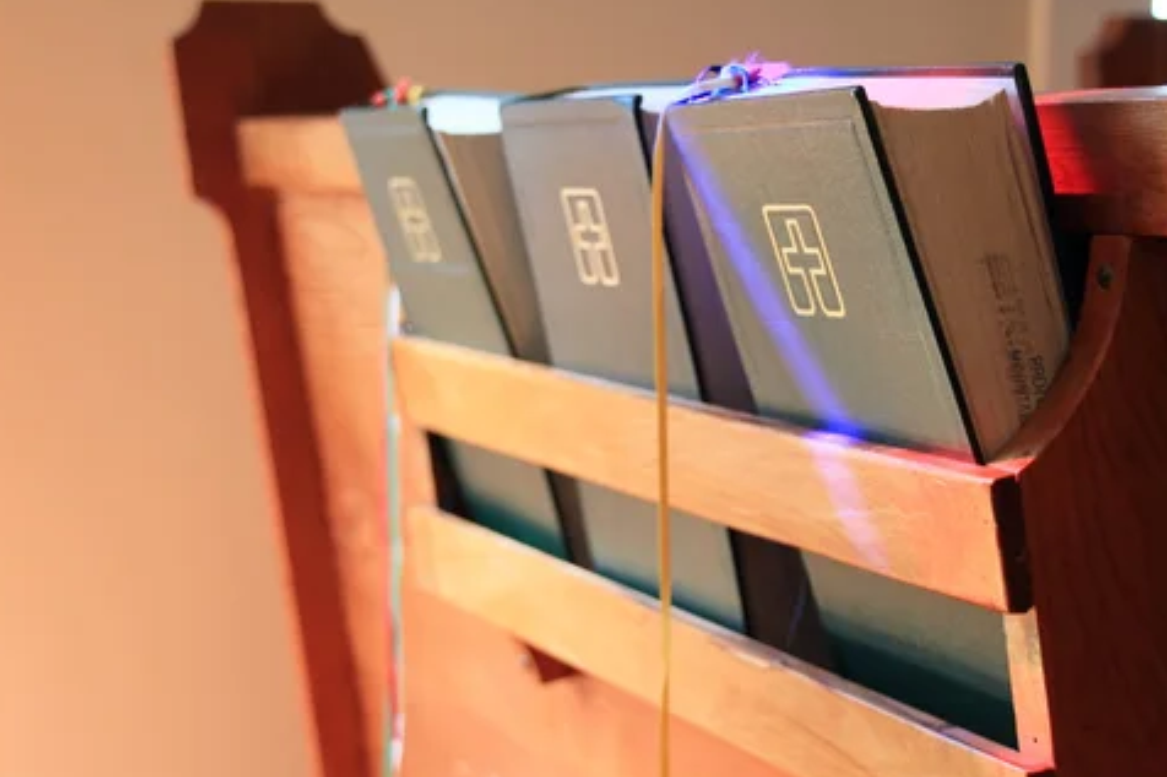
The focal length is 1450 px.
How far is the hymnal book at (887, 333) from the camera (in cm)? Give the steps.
Endpoints: (875, 69), (981, 733)
Real size ~ 25.8 cm
Apparent size = sqrt((981 - 875)**2 + (733 - 69)**2) = 672 px
Depth = focal length * real size / apparent size = 1450 * 25.8 / 672 = 55.7 cm
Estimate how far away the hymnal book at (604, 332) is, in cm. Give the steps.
Endpoints: (535, 96), (717, 623)
Real size ~ 28.2 cm
Apparent size = sqrt((717 - 535)**2 + (623 - 96)**2) = 558 px
Depth = focal length * real size / apparent size = 1450 * 28.2 / 558 = 73.3 cm
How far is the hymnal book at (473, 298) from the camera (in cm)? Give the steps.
Endpoints: (426, 95), (508, 536)
Real size ~ 26.7 cm
Apparent size = sqrt((508 - 426)**2 + (536 - 95)**2) = 449 px
Depth = focal length * real size / apparent size = 1450 * 26.7 / 449 = 86.2 cm
